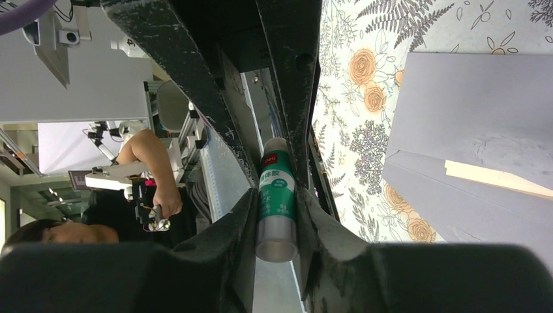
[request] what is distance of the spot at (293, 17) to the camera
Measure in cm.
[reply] 9.5 centimetres
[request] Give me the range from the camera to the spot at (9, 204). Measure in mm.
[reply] 3683 millimetres
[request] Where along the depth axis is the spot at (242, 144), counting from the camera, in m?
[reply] 0.140 metres
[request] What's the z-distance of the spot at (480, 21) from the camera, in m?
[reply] 0.216 metres
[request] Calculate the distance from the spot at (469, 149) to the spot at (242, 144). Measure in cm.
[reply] 19.8 centimetres
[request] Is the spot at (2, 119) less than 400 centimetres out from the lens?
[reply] yes
